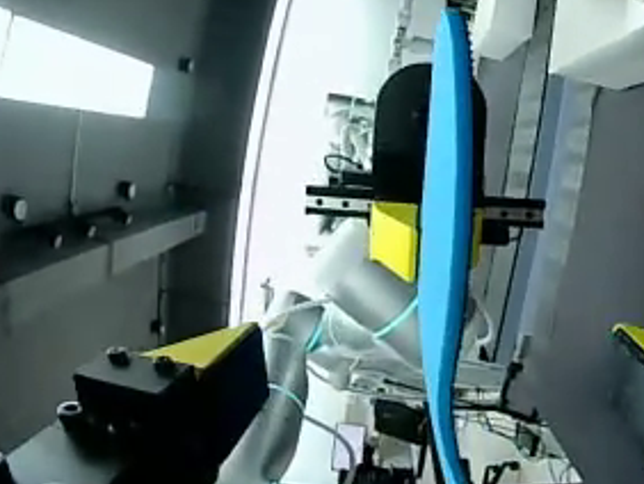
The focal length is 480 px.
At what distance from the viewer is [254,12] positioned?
15.073 feet

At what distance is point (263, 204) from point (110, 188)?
170.8 cm

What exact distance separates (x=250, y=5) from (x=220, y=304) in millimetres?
3223

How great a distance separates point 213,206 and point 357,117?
365.4 cm

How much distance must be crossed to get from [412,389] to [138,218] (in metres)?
2.953

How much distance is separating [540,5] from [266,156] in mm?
3900

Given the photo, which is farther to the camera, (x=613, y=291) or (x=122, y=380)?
(x=613, y=291)

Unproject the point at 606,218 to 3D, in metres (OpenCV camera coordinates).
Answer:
(0.482, -0.028, 0.719)

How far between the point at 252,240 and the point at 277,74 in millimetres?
1762

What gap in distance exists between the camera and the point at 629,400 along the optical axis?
0.288 ft

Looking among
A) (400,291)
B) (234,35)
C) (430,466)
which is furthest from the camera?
(234,35)

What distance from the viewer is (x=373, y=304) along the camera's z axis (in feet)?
1.385

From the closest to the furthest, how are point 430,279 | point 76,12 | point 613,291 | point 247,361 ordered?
point 247,361 → point 430,279 → point 613,291 → point 76,12

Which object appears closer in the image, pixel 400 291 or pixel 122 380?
pixel 122 380

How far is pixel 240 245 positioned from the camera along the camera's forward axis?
5.087m

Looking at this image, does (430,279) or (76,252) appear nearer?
(430,279)

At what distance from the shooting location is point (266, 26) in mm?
4613

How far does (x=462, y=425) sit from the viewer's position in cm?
432.4

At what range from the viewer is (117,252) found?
134.01 inches

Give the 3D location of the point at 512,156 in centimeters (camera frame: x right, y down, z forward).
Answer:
(58.3, -25.8, 137.3)

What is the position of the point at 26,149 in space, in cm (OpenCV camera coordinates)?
(-195.8, -47.5, 265.3)

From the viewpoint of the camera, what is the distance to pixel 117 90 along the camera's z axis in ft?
6.961

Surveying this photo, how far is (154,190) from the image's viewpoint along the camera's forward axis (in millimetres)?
4642
